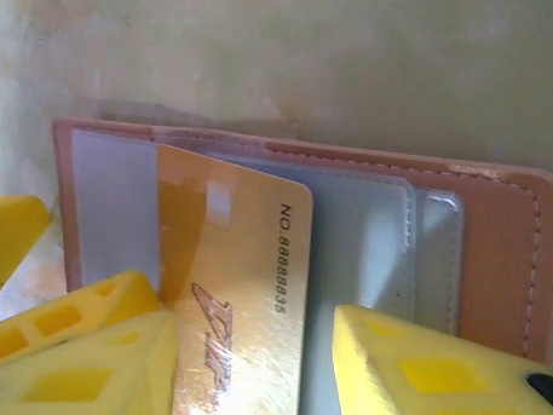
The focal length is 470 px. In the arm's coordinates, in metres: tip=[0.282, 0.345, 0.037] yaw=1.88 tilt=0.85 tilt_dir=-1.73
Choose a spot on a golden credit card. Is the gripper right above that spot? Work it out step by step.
Golden credit card: at (242, 266)
Going straight down, the gripper lands at: (309, 303)
Offset right in the image ≈ -0.018 m
Offset up in the image ≈ 0.005 m
Image right, in the arm's axes = (cos(yaw), sin(yaw)) = (cos(1.88), sin(1.88)) = (-0.304, 0.953)
Image up, in the arm's axes = (-sin(yaw), cos(yaw)) = (-0.953, -0.304)
Move = offset right × image right + offset up × image up = -0.018 × (-0.304, 0.953) + 0.005 × (-0.953, -0.304) = (0.001, -0.019) m
Goal = tip + move = (0.282, 0.345) + (0.001, -0.019) = (0.283, 0.326) m
Length of the move = √(0.001² + (-0.019)²) = 0.019 m
Lined up (within 0.02 m)? 0.019 < 0.02, so yes
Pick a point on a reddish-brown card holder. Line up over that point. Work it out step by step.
Reddish-brown card holder: at (508, 242)
Going straight down, the gripper lands at: (309, 303)
Offset right in the image ≈ 0.039 m
Offset up in the image ≈ 0.020 m
Image right, in the arm's axes = (cos(yaw), sin(yaw)) = (cos(1.88), sin(1.88)) = (-0.304, 0.953)
Image up, in the arm's axes = (-sin(yaw), cos(yaw)) = (-0.953, -0.304)
Move = offset right × image right + offset up × image up = 0.039 × (-0.304, 0.953) + 0.020 × (-0.953, -0.304) = (-0.031, 0.031) m
Goal = tip + move = (0.282, 0.345) + (-0.031, 0.031) = (0.251, 0.376) m
Length of the move = √((-0.031)² + 0.031²) = 0.044 m
Already lined up (within 0.02 m)? 0.044 ≥ 0.02, so no
